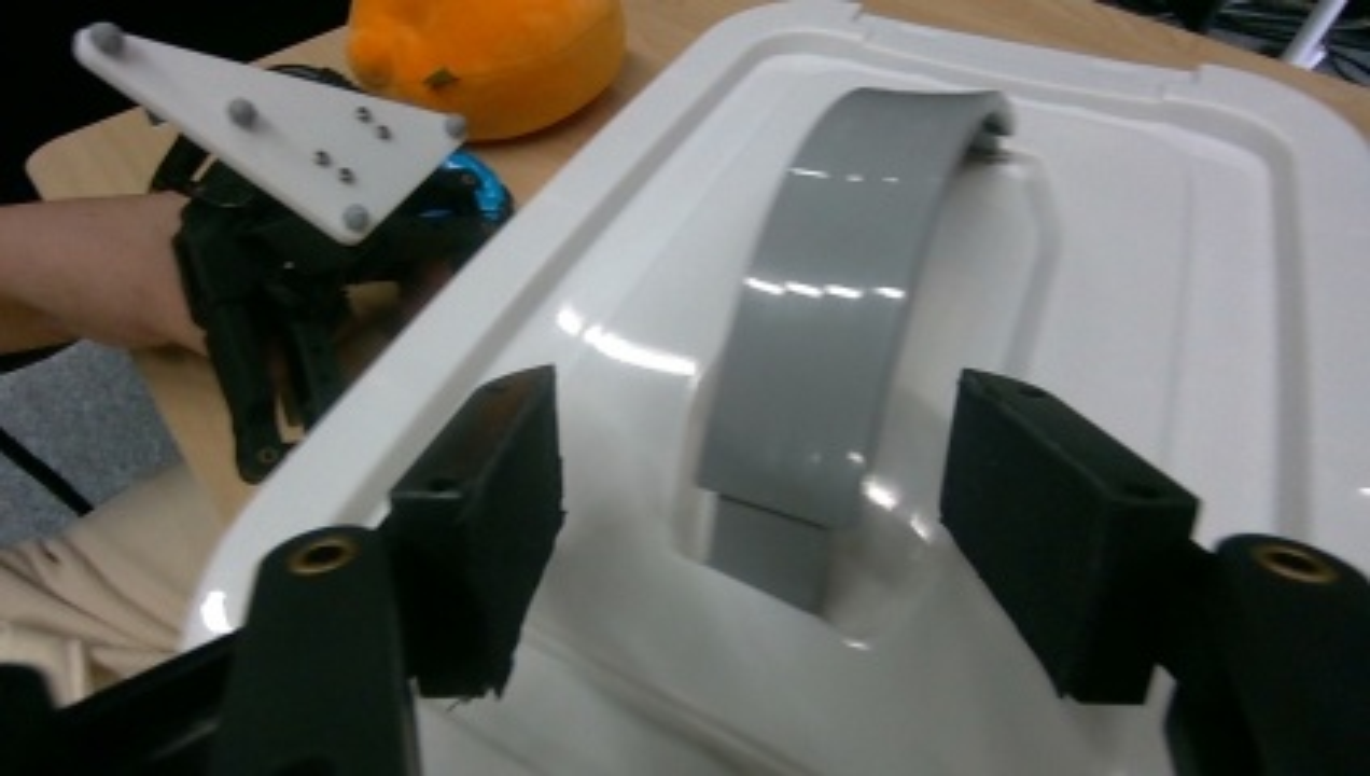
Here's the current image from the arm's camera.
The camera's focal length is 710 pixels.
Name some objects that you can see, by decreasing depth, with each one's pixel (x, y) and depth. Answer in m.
1. orange plush toy: [512, 69]; 0.347 m
2. gray curved plastic strip: [793, 421]; 0.100 m

